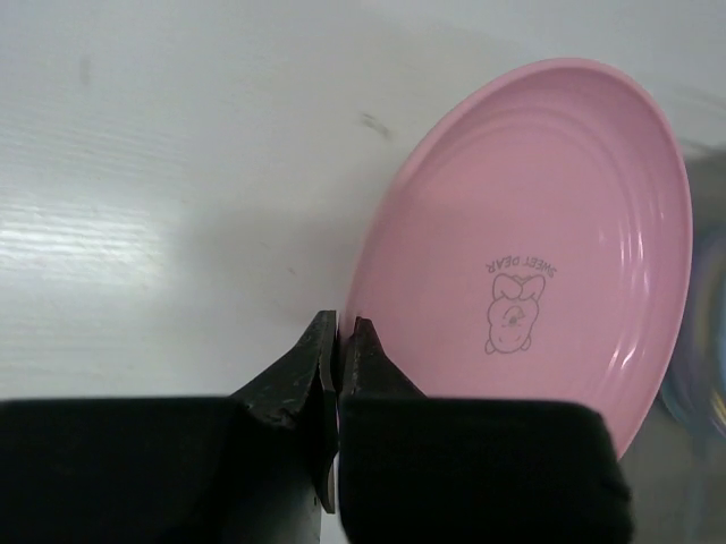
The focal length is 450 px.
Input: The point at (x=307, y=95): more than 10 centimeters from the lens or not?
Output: yes
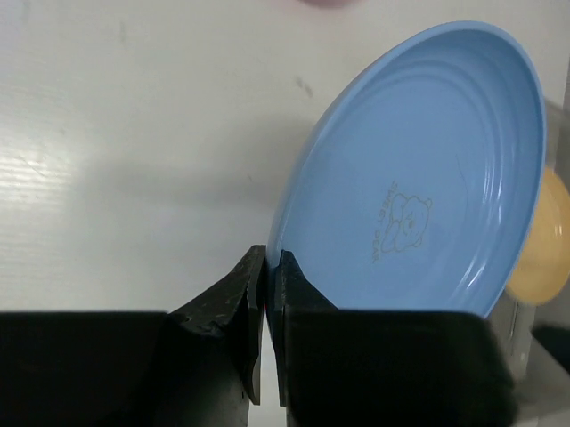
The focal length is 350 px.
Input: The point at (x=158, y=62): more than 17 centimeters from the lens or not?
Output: yes
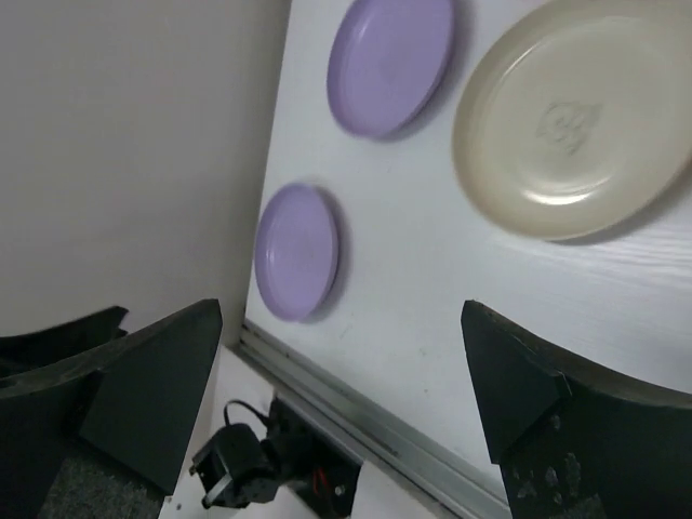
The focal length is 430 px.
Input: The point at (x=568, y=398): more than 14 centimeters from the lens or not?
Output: no
